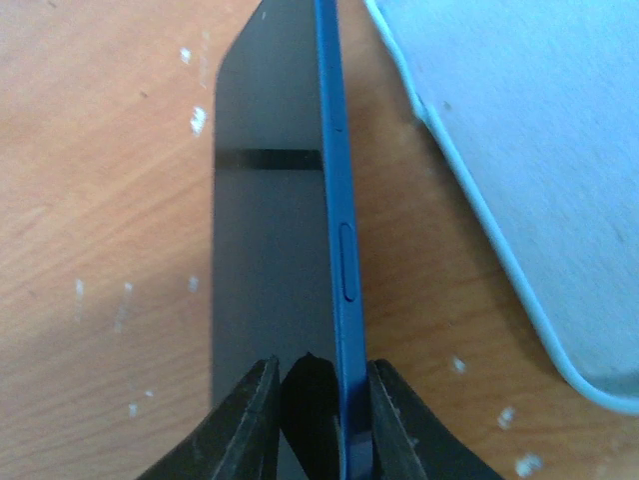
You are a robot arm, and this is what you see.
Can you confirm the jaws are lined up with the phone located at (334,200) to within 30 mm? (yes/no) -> no
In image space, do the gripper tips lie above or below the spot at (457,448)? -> above
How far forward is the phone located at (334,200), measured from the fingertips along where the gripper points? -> 13 mm
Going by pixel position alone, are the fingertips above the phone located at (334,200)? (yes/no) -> no
